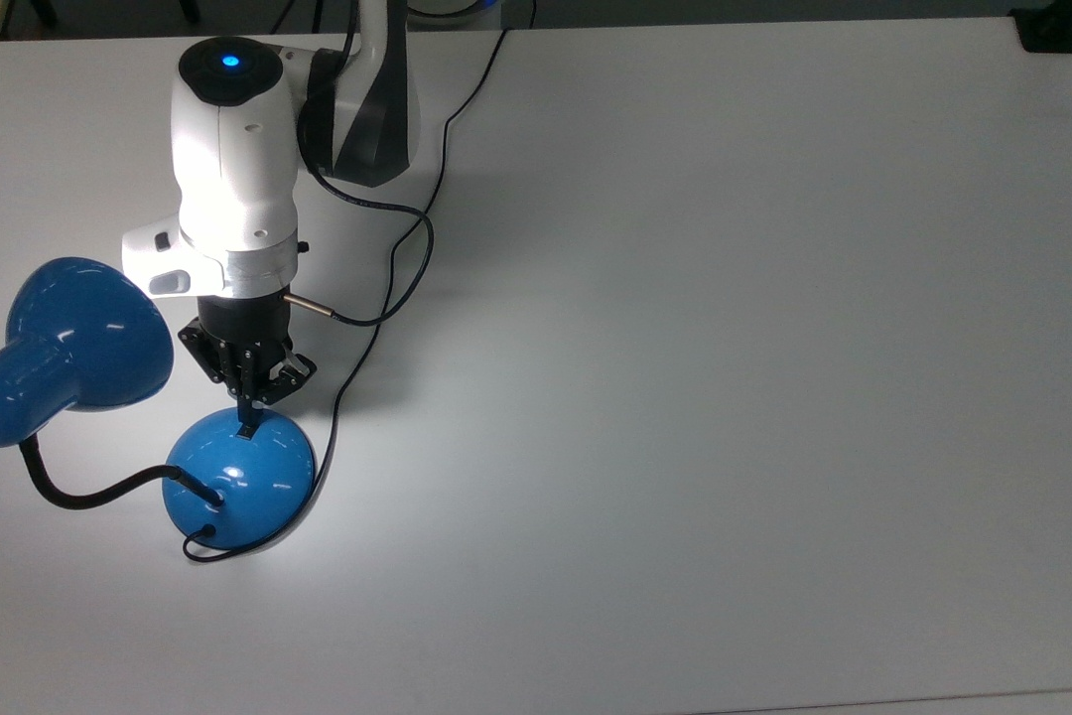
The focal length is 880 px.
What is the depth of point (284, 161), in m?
0.632
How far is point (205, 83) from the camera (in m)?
0.587
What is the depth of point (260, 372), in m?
0.780
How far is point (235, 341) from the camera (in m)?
0.728
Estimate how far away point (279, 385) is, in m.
0.780
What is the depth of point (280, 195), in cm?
64.8
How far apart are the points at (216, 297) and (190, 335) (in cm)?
9.6
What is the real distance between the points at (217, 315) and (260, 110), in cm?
18.9
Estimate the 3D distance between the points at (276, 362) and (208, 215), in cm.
16.3
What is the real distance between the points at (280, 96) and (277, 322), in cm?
20.2
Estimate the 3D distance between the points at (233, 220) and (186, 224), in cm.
4.4
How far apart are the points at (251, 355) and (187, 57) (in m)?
0.257
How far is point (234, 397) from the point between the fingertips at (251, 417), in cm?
3.0
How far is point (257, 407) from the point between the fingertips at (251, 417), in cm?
3.0
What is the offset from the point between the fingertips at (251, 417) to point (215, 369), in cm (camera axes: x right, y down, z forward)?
-1.9, -4.6, -4.4
